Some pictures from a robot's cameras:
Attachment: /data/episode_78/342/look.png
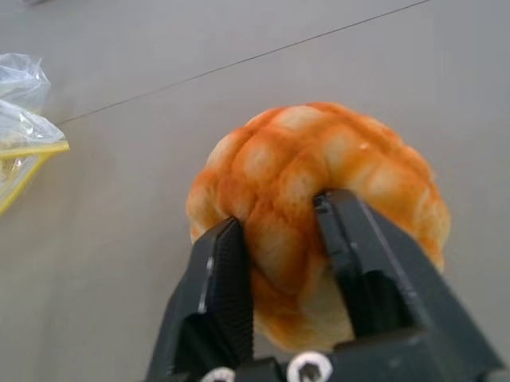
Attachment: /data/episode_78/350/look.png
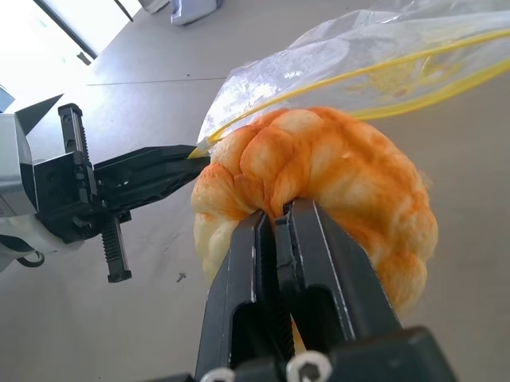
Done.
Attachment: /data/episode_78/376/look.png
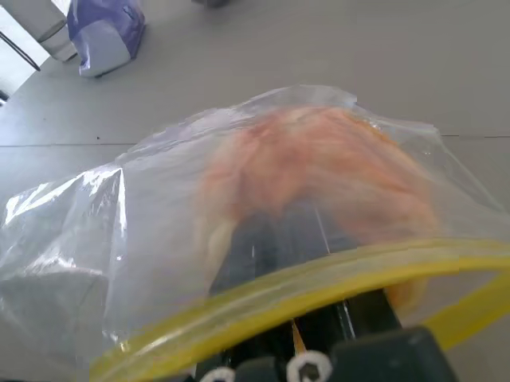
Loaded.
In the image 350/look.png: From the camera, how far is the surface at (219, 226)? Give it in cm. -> 10.1 centimeters
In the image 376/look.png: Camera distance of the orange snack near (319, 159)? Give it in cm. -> 12.4 centimeters
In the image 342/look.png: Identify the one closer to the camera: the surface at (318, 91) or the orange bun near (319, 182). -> the orange bun near (319, 182)
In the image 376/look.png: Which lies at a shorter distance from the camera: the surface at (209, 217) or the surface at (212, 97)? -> the surface at (209, 217)
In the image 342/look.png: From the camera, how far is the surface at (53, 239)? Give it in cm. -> 19.0 centimeters
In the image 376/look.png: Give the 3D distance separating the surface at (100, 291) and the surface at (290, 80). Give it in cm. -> 21.7 centimeters
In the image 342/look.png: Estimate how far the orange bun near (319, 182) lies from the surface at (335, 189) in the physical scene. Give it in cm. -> 0.5 centimeters
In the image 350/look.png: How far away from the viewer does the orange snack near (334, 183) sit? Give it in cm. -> 9.6 centimeters
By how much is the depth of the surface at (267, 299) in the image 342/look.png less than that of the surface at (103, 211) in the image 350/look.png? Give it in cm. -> 8.1 centimeters
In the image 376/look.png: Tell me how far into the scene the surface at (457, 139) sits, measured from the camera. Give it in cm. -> 19.9 centimeters
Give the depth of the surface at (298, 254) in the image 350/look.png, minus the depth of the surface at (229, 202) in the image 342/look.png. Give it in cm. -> -2.8 centimeters
